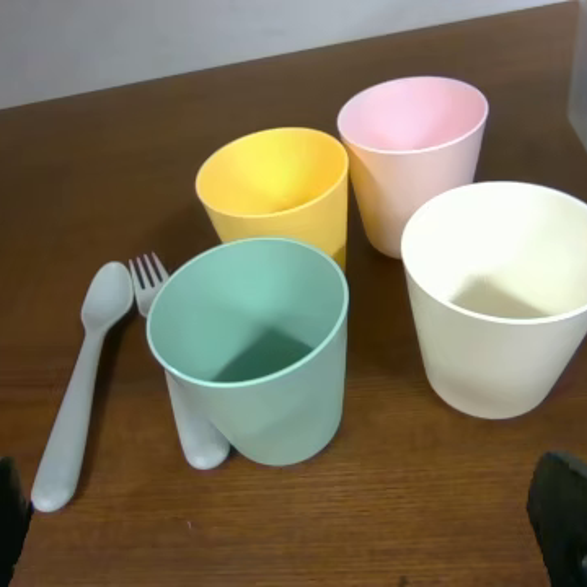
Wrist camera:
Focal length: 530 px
Query: Cropping slivers off the image's upper edge, which object is lost sooner, the yellow cup seen at column 273, row 176 or the green cup seen at column 247, row 317?
Result: the yellow cup
Query: If someone at the camera is told to take the leftmost of the two, which do they pick, the green cup seen at column 247, row 317 or the pink cup seen at column 410, row 121?
Result: the green cup
Query: If the robot grabbed the pink cup seen at column 410, row 121 when it meant to grab the yellow cup seen at column 273, row 176, did it err to the right or left?
Result: right
Query: If the photo were flipped upside down, which of the pink cup seen at column 410, row 121 or the green cup seen at column 247, row 317 would end up nearer the bottom edge?
Result: the pink cup
